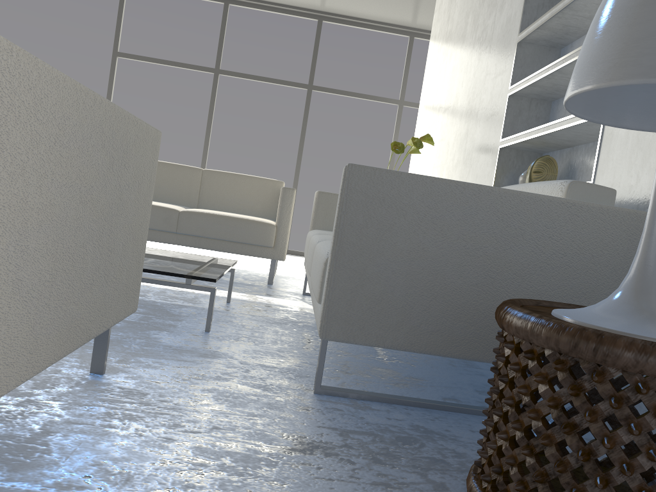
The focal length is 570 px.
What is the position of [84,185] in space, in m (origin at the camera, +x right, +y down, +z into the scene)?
(-0.39, -0.10, 0.90)

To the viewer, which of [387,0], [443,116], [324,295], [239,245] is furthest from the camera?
[387,0]

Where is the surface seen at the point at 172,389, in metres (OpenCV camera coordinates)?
(-0.36, 0.34, 1.32)

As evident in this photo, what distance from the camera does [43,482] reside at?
84cm

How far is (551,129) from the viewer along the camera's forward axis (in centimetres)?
219

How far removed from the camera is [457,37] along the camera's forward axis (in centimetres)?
393

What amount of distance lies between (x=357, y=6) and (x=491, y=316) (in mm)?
4751

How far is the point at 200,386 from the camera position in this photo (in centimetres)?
138

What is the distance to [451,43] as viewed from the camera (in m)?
4.05

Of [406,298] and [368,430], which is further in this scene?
[406,298]

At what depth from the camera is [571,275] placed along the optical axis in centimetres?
143

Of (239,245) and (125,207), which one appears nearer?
(125,207)

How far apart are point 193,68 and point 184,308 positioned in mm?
4108

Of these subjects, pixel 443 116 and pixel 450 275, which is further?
pixel 443 116

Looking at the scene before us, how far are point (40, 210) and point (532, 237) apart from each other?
1109 mm

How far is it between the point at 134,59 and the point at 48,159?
18.0 ft

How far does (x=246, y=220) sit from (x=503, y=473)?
8.58ft

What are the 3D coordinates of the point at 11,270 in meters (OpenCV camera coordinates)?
(-0.39, 0.03, 0.70)

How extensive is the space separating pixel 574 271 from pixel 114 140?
111cm

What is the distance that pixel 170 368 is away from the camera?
149cm

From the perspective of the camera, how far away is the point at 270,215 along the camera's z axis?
156 inches

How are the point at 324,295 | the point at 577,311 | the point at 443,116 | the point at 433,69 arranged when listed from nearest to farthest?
the point at 577,311 < the point at 324,295 < the point at 443,116 < the point at 433,69

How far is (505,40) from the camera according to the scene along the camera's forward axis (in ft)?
9.49
